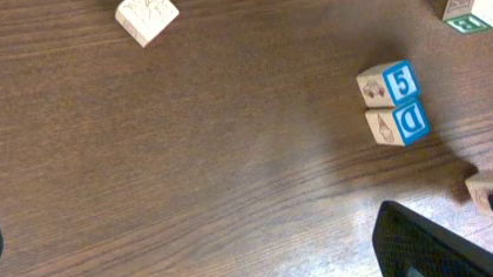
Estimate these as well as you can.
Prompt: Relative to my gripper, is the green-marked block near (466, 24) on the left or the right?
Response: Right.

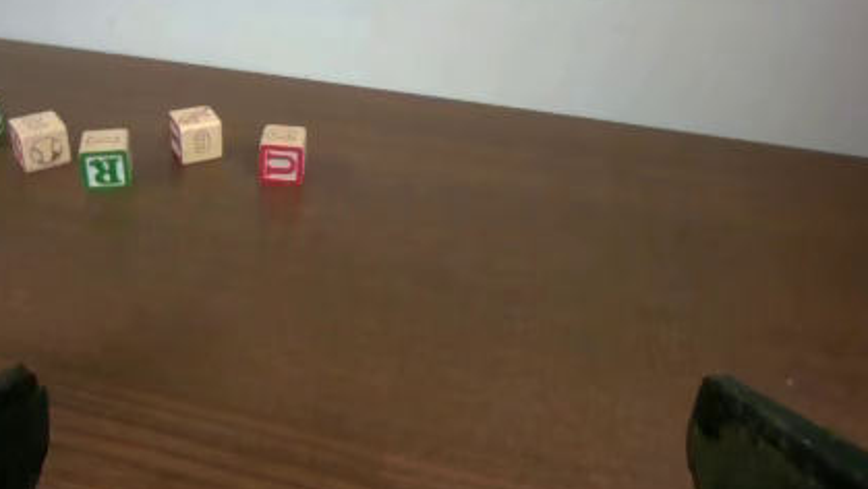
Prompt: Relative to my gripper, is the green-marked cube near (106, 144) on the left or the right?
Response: Left.

